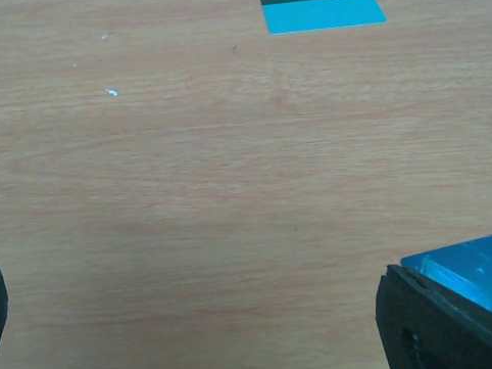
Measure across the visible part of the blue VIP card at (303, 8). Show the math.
Actual size ≈ 8.7 cm
Endpoints: (263, 13), (376, 1)
Size in the image = √((376 − 263)² + (13 − 1)²) = 114 px
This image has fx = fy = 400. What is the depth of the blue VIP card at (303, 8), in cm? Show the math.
Depth = focal length × actual size ÷ size in the image = 400 × 8.7 ÷ 114 = 30.5 cm
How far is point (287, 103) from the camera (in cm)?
25.3
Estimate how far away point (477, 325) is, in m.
0.07
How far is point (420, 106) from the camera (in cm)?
24.2
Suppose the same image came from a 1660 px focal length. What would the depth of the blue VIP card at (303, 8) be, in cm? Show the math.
Depth = focal length × actual size ÷ size in the image = 1660 × 8.7 ÷ 114 = 126.7 cm
